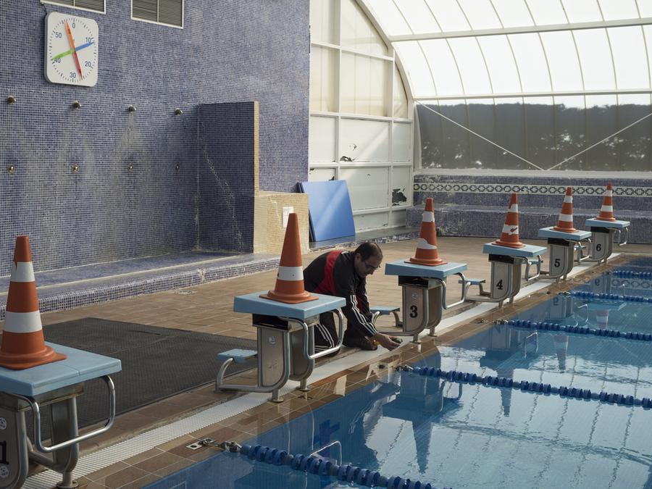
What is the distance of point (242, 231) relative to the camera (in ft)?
38.9

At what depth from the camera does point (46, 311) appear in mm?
8026

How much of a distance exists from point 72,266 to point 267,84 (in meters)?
4.99

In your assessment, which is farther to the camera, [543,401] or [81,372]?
[543,401]

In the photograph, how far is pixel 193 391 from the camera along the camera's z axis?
5.41 m

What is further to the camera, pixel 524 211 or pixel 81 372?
pixel 524 211

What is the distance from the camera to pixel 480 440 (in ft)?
15.3

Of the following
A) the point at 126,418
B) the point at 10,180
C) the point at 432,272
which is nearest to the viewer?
the point at 126,418

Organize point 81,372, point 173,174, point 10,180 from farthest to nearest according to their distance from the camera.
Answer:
point 173,174 → point 10,180 → point 81,372

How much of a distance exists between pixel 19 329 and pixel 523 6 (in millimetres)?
15033

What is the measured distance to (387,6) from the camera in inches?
678

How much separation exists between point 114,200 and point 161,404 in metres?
6.03

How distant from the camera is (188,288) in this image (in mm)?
9695

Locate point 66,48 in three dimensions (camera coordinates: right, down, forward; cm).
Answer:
(-311, -236, 970)

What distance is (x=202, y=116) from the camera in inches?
469

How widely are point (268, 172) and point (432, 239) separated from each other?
271 inches

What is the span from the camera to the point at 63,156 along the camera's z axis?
9.83 m

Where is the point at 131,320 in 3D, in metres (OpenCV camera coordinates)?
(-1.86, 0.73, 7.76)

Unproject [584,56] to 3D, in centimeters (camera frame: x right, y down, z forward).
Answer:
(533, -388, 1719)

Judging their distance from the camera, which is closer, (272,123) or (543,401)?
(543,401)

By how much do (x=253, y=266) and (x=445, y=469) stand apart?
7.10 meters

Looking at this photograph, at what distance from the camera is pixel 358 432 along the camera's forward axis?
4759mm

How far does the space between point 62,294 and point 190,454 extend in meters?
4.47
